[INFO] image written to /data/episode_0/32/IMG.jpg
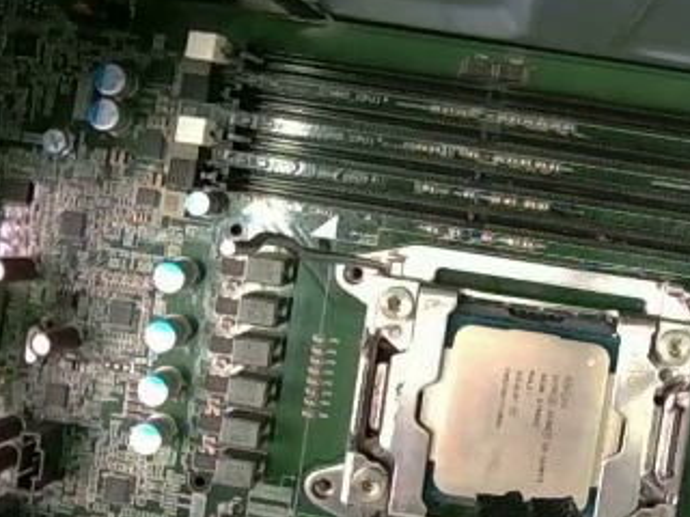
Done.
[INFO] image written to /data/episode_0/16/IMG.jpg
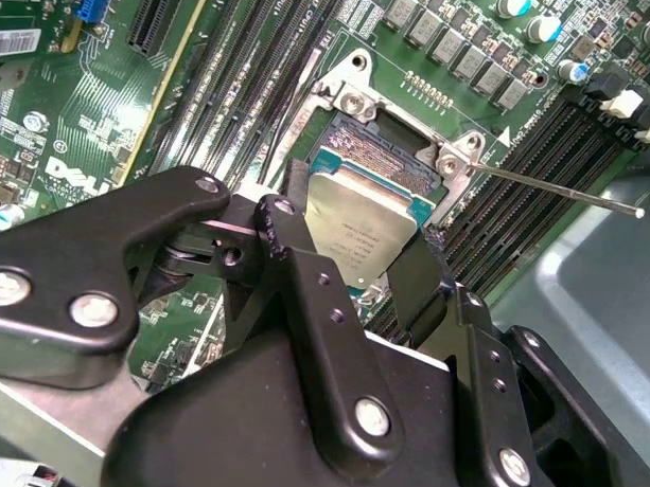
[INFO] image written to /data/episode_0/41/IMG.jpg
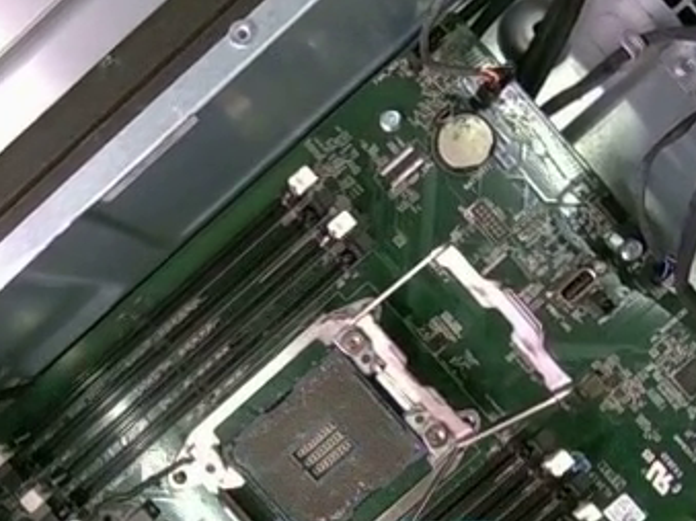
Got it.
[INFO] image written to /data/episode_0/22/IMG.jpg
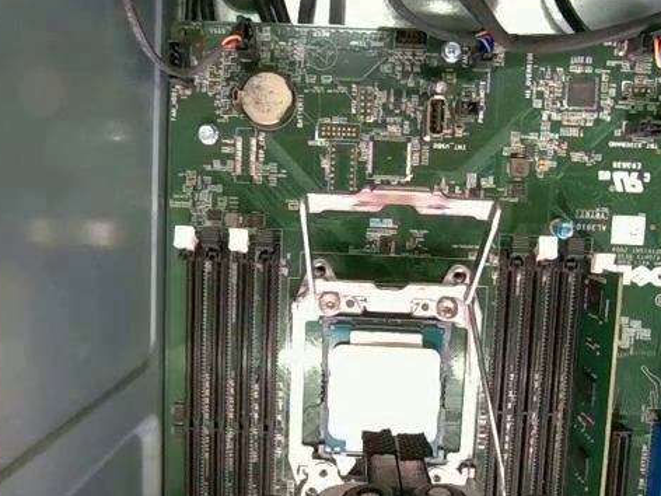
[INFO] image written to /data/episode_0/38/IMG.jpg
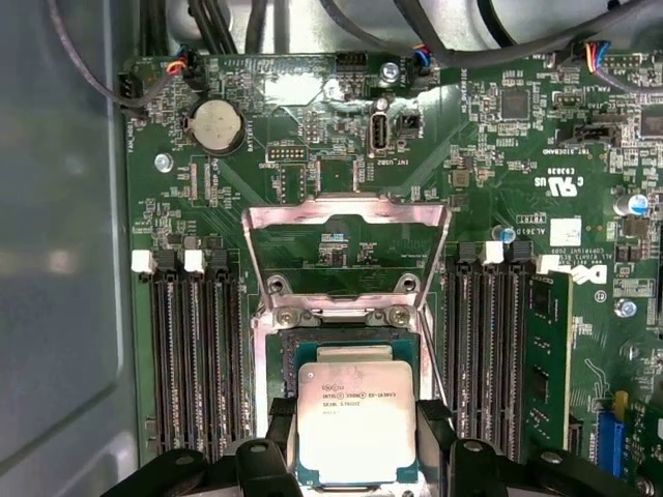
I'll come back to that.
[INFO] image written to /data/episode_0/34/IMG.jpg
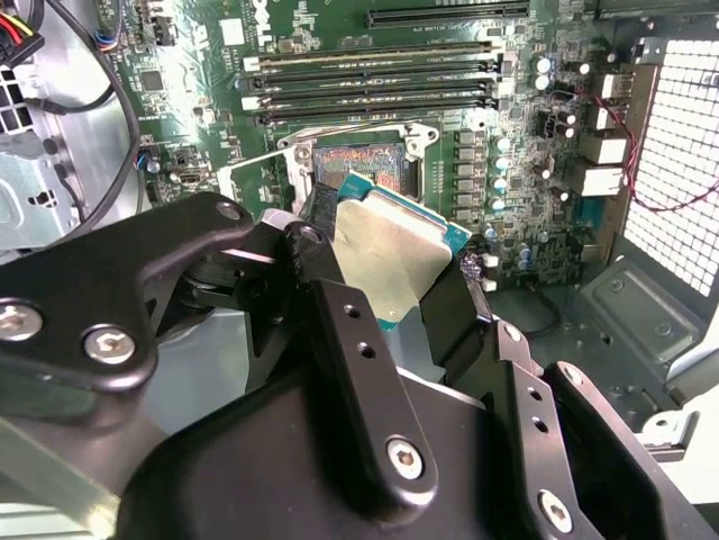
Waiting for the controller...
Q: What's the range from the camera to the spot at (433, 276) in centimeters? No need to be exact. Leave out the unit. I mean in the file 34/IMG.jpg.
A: 15
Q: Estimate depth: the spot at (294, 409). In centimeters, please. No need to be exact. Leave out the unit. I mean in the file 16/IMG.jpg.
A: 6
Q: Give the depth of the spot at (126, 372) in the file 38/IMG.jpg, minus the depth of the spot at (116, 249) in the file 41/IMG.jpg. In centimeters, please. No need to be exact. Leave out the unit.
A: -7
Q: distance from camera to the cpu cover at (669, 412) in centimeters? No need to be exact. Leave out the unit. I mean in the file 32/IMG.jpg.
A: 20
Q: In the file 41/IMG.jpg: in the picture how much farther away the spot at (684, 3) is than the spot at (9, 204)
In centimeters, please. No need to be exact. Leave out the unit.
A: 15
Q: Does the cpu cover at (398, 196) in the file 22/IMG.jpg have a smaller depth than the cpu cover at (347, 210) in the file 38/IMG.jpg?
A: nope
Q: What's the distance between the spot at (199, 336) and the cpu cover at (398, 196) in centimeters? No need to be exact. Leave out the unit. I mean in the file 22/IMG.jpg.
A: 10
